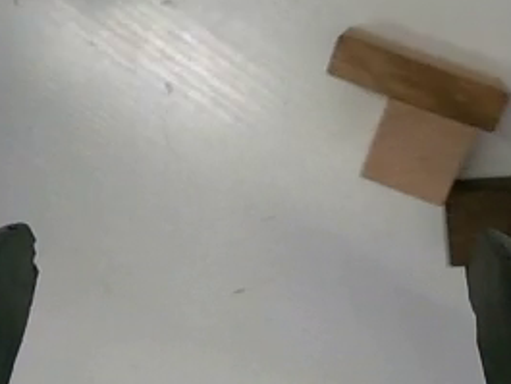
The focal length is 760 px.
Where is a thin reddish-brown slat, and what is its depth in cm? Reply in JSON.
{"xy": [415, 80], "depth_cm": 24.9}
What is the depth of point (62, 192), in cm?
31.9
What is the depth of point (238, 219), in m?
0.31
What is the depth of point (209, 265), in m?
0.31
